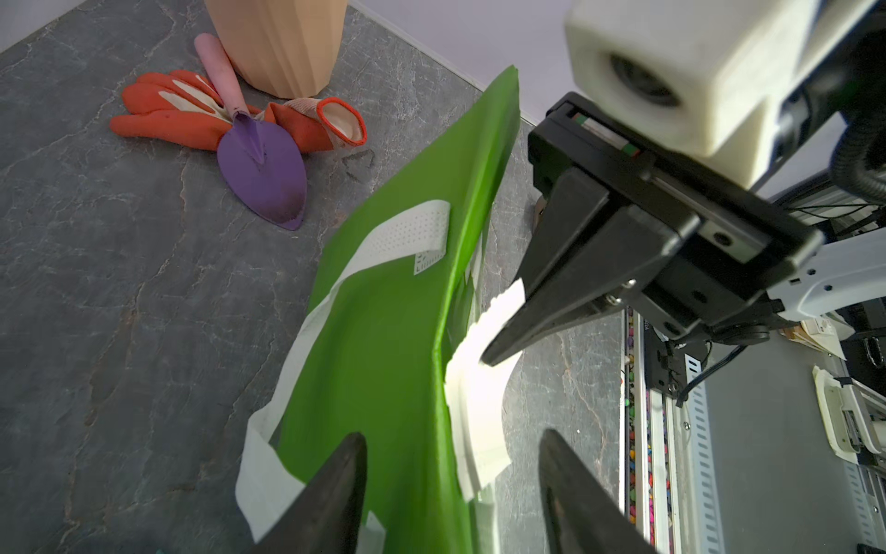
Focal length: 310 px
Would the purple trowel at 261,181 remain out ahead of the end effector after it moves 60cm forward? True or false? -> false
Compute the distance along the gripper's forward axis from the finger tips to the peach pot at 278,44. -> 28.3cm
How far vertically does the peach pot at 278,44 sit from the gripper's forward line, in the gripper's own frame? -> up: 13.5cm
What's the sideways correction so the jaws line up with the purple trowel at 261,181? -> left: 17.6cm
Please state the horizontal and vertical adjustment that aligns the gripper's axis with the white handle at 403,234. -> left: 1.9cm, up: 4.0cm
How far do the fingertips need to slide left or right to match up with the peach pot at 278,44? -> left: 15.6cm
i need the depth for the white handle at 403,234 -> 13.7cm
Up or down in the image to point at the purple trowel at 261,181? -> up
